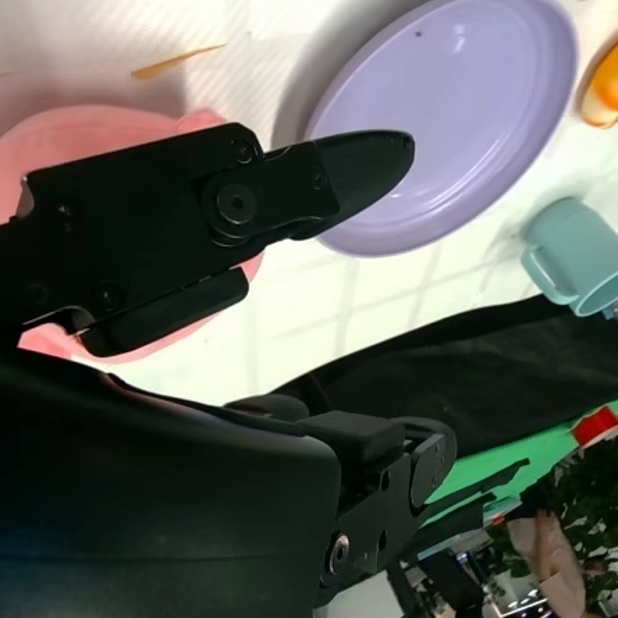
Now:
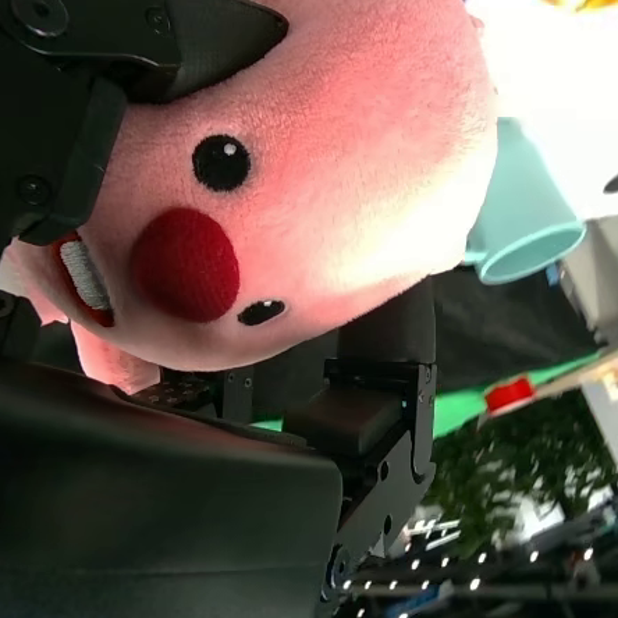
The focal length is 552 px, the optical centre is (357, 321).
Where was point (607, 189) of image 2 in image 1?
out of view
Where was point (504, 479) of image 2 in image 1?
[595, 534]
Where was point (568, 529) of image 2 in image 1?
out of view
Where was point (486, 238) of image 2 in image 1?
[575, 285]
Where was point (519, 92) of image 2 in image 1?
[575, 177]
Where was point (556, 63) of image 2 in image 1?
[599, 153]
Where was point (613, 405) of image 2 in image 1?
out of view
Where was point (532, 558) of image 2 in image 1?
out of view
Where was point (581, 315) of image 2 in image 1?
out of view
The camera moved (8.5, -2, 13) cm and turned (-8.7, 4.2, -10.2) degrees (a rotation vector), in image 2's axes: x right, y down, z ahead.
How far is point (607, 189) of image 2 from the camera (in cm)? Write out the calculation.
Same point in image 1: out of view, so can't triangulate
Depth: about 58.8 cm
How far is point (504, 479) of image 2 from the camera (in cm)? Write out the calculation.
Same point in image 1: (595, 534)
Lens distortion: small
Corrected for the turn = (595, 534) rotated by (8.7, -4.2, 10.2) degrees = (507, 471)
Disparity in y = 471 - 479 = -8 px, too small to triangulate
Depth: about 438.2 cm
